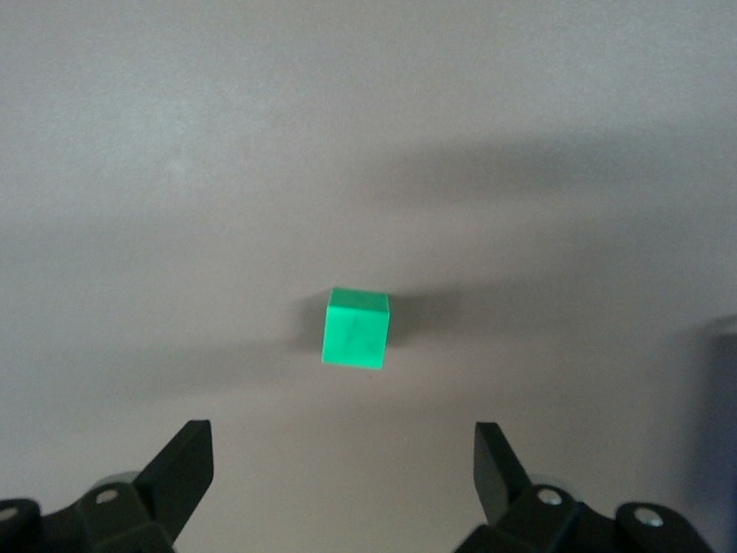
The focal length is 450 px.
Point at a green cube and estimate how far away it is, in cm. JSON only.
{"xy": [357, 319], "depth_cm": 24.0}
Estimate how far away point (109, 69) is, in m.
0.24
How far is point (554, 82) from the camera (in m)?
0.24
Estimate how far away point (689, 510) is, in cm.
31.9
